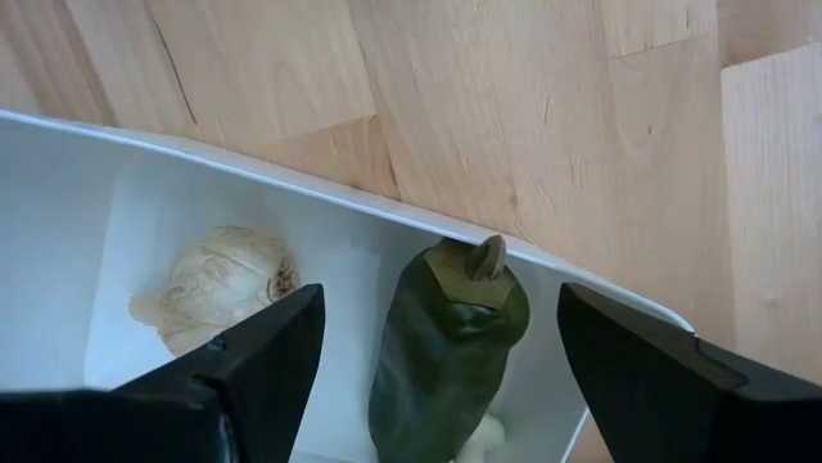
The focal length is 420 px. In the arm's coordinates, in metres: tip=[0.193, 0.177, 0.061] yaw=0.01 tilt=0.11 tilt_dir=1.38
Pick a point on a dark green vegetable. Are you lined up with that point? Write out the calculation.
Dark green vegetable: at (450, 347)
Spot straight below the gripper: (450, 302)
Error right in the image: about 0.000 m
Error up in the image: about -0.014 m
Image right, in the arm's axes = (cos(yaw), sin(yaw)) = (cos(0.01), sin(0.01)) = (1.000, 0.010)
Image up, in the arm's axes = (-sin(yaw), cos(yaw)) = (-0.010, 1.000)
Move = error right * image right + error up * image up = 0.000 * (1.000, 0.010) + (-0.014) * (-0.010, 1.000) = (0.000, -0.014) m
Goal = tip + move = (0.193, 0.177) + (0.000, -0.014) = (0.193, 0.163) m
Length of the move = sqrt(0.000^2 + (-0.014)^2) = 0.014 m
Lined up (within 0.02 m)? 0.014 < 0.02, so yes
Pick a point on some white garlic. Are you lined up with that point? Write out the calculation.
White garlic: at (212, 292)
Spot straight below the gripper: (450, 302)
Error right in the image: about -0.068 m
Error up in the image: about -0.002 m
Image right, in the arm's axes = (cos(yaw), sin(yaw)) = (cos(0.01), sin(0.01)) = (1.000, 0.010)
Image up, in the arm's axes = (-sin(yaw), cos(yaw)) = (-0.010, 1.000)
Move = error right * image right + error up * image up = -0.068 * (1.000, 0.010) + (-0.002) * (-0.010, 1.000) = (-0.068, -0.003) m
Goal = tip + move = (0.193, 0.177) + (-0.068, -0.003) = (0.125, 0.174) m
Length of the move = sqrt((-0.068)^2 + (-0.003)^2) = 0.068 m
Lined up (within 0.02 m)? 0.068 >= 0.02, so no
